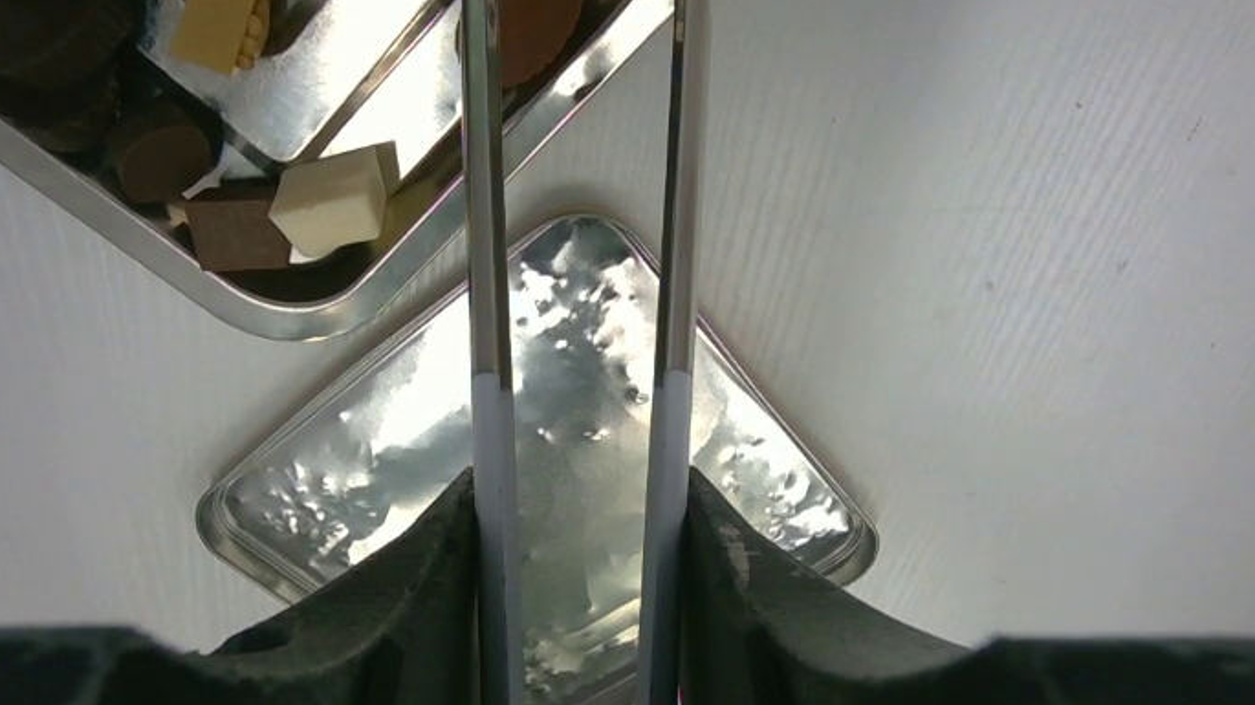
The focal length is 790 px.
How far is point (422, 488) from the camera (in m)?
0.278
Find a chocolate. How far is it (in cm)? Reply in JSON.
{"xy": [156, 141], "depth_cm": 19.7}
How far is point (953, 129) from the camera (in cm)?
22.8
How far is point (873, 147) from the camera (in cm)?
22.9
